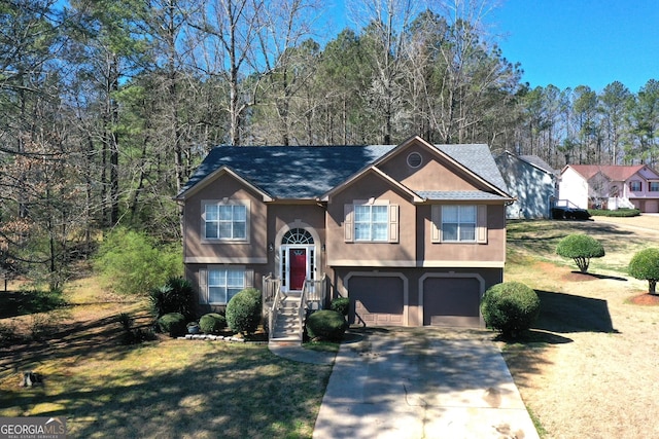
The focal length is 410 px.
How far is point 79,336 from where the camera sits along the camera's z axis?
1659 cm

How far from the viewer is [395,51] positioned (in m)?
31.7

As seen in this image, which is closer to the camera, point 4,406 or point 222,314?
point 4,406

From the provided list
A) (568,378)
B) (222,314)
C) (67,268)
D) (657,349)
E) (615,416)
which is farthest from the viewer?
(67,268)

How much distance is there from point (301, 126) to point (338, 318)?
24304 mm

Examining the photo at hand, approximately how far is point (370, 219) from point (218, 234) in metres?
6.36

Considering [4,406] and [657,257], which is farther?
[657,257]

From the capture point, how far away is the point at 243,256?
17.2 metres

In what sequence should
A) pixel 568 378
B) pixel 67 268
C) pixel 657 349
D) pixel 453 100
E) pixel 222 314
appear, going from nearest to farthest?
pixel 568 378 < pixel 657 349 < pixel 222 314 < pixel 67 268 < pixel 453 100

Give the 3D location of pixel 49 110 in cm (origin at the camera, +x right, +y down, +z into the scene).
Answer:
(-1481, -578, 2186)

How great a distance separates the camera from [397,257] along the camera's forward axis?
53.7ft

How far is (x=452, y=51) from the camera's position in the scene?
32500mm

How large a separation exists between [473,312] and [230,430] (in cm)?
1077

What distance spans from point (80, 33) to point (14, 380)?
440 inches

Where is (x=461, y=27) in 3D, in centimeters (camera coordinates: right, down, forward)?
(1031, -1500, 3216)

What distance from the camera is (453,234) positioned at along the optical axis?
16438 mm

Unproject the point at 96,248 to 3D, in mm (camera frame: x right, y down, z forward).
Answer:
(-13175, 1629, 23312)

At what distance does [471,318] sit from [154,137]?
75.4 feet

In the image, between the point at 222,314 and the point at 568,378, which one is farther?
the point at 222,314

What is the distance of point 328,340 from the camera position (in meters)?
15.0

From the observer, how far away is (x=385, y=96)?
100 ft

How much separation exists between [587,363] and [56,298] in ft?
65.4

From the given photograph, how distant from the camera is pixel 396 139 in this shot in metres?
32.5
